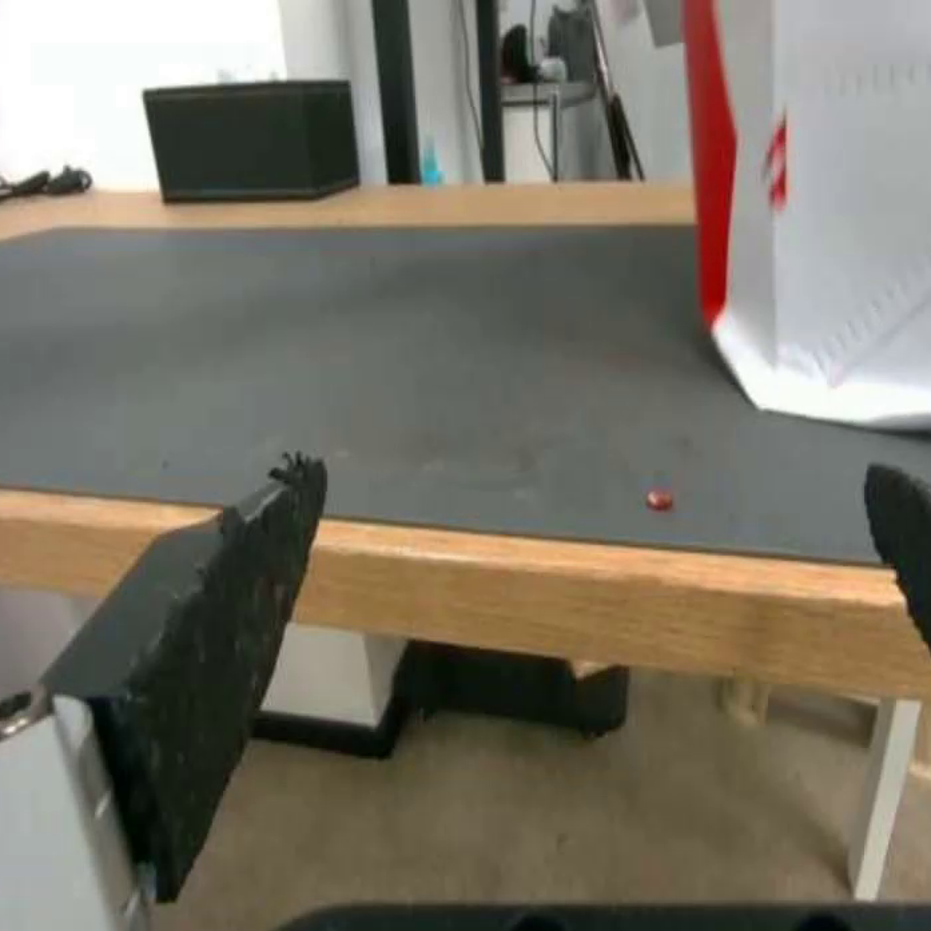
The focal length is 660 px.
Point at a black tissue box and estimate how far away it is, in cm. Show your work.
Position in the image: (229, 142)
Edge pixels: (154, 147), (354, 136)
Size in the image = sqrt((354 - 154)**2 + (147 - 136)**2) = 200 px
Real size ~ 22.7 cm
Depth = focal length * real size / size in the image = 660 * 22.7 / 200 = 74.9 cm
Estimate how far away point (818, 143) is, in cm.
23.2
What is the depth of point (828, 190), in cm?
23.5
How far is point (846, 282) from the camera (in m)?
0.240
